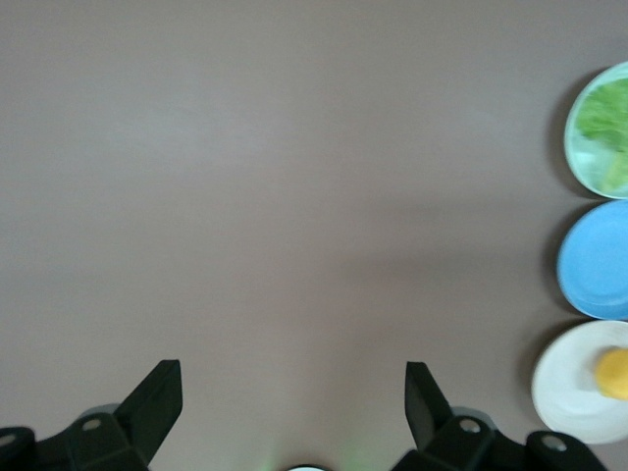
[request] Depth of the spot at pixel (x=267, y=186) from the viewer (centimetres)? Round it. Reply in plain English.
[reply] The spot at pixel (x=267, y=186) sits about 59cm away.
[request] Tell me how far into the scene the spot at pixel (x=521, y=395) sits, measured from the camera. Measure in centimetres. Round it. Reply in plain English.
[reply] It's 67cm away.
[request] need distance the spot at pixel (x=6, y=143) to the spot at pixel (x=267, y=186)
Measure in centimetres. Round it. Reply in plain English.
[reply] roughly 40cm
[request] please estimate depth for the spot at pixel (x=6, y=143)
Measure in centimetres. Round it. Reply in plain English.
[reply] Depth: 57cm.
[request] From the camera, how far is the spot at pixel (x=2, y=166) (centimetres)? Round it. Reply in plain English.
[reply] It's about 58cm away.
